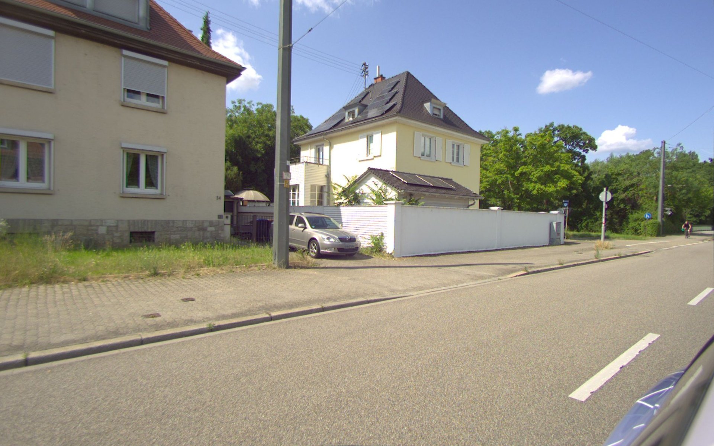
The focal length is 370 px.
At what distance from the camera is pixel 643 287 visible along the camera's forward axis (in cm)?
860

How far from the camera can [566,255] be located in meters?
15.8

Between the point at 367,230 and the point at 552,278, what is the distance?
6.93 m

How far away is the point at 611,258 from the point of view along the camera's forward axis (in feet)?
52.0

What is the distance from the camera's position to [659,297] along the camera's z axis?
7.45 metres

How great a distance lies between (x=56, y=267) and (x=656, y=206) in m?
57.7

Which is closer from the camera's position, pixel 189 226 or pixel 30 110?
pixel 30 110

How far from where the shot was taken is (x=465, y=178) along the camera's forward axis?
25850 mm

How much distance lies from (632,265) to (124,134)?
1855cm

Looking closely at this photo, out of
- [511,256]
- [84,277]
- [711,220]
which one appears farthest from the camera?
[711,220]

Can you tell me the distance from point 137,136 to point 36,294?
8044mm

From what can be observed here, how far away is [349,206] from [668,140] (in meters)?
45.7

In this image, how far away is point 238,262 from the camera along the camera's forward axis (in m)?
9.89

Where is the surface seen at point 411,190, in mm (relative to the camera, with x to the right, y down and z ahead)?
(2388, -1086, 14848)

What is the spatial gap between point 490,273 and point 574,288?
2419 millimetres

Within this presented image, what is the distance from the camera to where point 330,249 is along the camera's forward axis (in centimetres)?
1222

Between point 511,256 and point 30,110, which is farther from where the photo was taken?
point 511,256

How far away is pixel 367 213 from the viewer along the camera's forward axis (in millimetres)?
14835

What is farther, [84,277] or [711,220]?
[711,220]

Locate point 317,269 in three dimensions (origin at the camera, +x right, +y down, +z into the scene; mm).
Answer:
(-942, 1318, 9925)

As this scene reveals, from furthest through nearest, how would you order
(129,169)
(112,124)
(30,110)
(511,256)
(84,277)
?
(511,256) → (129,169) → (112,124) → (30,110) → (84,277)

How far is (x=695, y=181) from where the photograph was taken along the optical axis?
148 feet

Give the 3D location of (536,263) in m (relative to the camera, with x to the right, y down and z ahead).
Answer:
(6.33, 1.48, 12.66)
